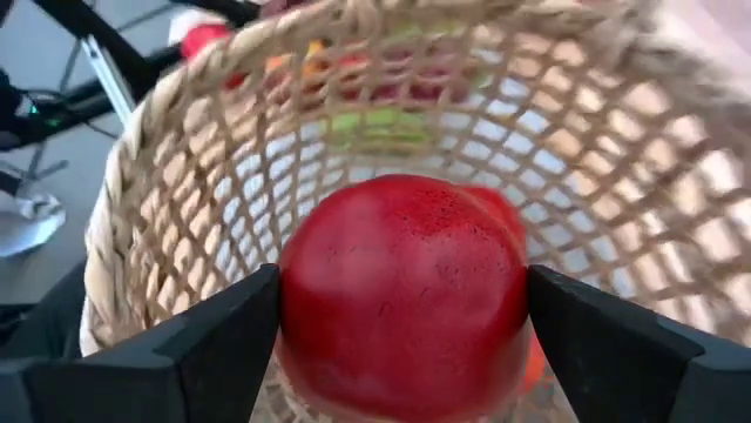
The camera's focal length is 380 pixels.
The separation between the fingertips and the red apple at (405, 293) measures 0.019 m.
